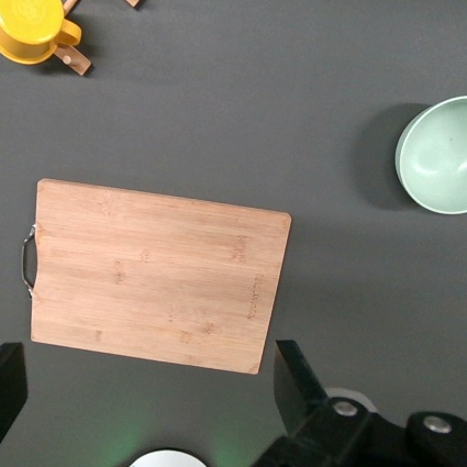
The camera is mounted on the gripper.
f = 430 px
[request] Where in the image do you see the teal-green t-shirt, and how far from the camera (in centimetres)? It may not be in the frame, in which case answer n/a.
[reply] n/a
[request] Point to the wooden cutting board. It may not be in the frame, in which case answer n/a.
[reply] (158, 275)
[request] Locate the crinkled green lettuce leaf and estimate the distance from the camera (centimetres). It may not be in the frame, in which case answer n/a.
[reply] n/a
